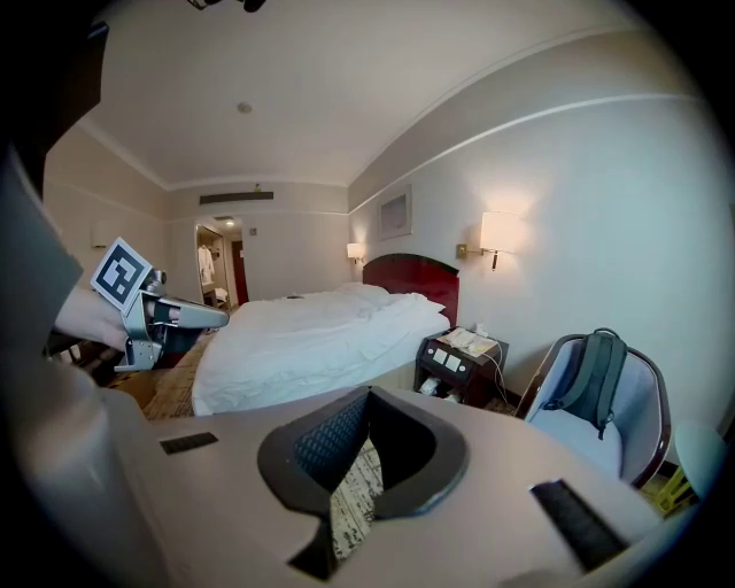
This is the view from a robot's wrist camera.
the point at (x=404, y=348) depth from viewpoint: 130 cm
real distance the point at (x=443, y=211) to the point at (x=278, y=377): 190 cm
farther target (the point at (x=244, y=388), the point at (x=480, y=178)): The point at (x=480, y=178)
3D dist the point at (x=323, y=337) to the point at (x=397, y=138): 267 cm
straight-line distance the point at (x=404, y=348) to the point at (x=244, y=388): 110 cm
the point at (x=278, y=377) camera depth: 85 cm
